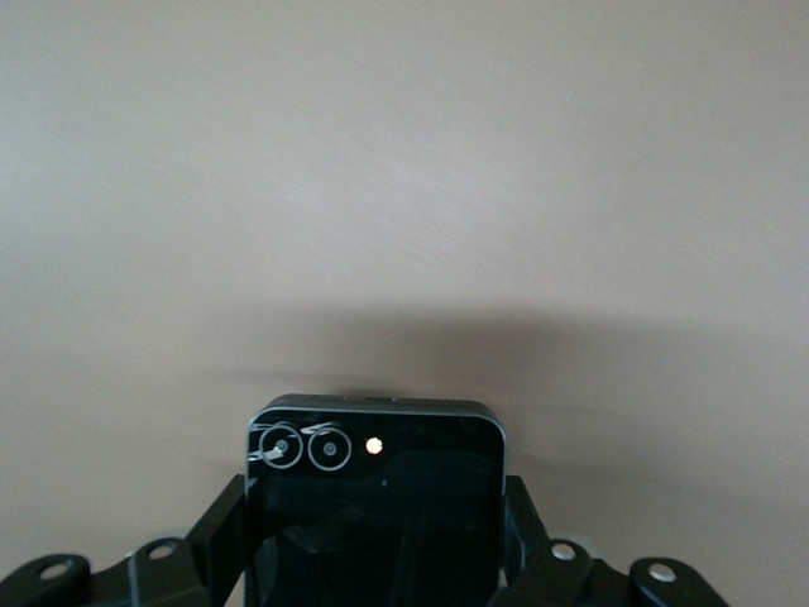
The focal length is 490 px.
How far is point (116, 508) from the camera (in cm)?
20.0
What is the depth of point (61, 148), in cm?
18.8
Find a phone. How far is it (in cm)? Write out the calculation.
Location: (374, 493)
Opposite edges: (247, 500), (503, 500)
Size in pixels = 503 - 247 = 256 px
True size ≈ 7.0 cm
Depth = focal length × true size / size in pixels = 490 × 7.0 / 256 = 13.4 cm
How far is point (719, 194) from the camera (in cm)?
17.2
